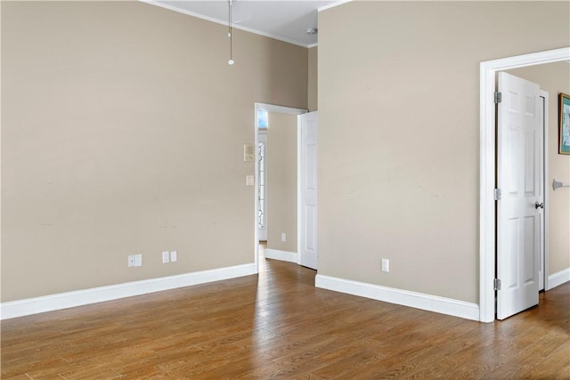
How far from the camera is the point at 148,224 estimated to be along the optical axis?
4.92 metres

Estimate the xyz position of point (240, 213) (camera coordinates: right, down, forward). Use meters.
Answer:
(-0.54, 0.28, 5.77)

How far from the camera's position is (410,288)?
4.36 m

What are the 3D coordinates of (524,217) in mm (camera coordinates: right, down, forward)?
(2088, 241, 4148)

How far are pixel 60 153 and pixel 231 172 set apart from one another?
6.44 feet

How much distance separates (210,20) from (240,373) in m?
4.03

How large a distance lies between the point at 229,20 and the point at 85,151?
7.31 feet

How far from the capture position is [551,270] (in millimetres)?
5117

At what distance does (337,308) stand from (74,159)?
277 cm

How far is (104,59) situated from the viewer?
458 centimetres

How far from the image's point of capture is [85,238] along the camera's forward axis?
4449 mm

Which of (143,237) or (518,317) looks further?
(143,237)

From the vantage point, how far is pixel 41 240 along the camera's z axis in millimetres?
4184

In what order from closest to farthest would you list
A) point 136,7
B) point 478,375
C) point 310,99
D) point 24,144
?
point 478,375
point 24,144
point 136,7
point 310,99

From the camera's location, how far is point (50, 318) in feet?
13.2

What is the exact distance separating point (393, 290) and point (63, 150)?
330 centimetres

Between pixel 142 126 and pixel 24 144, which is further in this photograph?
pixel 142 126

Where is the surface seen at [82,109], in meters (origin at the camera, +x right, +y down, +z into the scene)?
(-1.89, -0.75, 4.44)

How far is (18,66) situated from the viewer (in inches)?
159

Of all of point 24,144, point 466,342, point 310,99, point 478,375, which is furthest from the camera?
point 310,99

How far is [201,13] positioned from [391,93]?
2340 millimetres

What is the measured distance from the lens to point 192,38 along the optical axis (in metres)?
5.29
